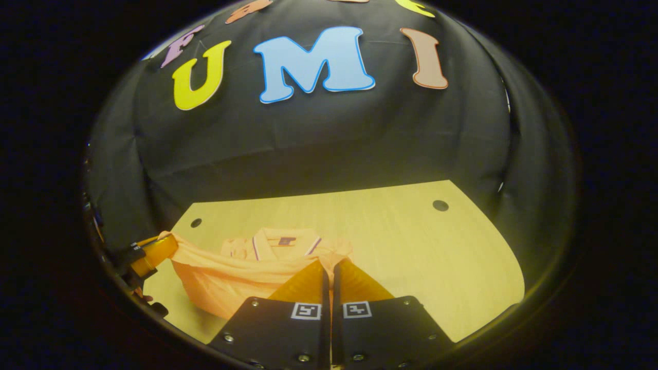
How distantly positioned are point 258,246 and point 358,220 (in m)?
0.267

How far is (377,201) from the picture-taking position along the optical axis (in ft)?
1.588

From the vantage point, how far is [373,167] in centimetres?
51.9

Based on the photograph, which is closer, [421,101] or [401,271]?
[401,271]

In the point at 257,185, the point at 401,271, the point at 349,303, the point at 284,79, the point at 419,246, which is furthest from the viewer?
the point at 257,185

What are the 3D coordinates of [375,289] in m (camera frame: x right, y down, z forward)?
(0.030, 0.075, 0.087)

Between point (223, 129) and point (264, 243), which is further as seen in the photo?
point (223, 129)

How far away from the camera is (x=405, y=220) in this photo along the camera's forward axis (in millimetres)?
396

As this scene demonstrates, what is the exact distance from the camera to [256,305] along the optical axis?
59 millimetres

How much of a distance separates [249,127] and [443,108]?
646mm

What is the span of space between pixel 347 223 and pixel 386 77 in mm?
491

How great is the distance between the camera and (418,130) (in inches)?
17.51

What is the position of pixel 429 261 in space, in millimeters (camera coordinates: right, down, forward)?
(217, 179, 275)

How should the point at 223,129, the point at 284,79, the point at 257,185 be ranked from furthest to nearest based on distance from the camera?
the point at 257,185, the point at 223,129, the point at 284,79

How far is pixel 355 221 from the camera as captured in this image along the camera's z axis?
0.418 m

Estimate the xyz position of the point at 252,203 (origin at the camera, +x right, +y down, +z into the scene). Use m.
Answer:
(-0.269, 0.055, 0.529)

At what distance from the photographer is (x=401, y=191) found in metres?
0.510

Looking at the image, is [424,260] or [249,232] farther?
[249,232]

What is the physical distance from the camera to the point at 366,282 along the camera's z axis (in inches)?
3.84

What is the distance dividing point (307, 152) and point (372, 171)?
0.224 m

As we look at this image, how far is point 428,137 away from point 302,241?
0.530 metres

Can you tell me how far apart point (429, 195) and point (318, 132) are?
42.0 centimetres

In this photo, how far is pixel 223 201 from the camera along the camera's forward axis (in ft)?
1.920
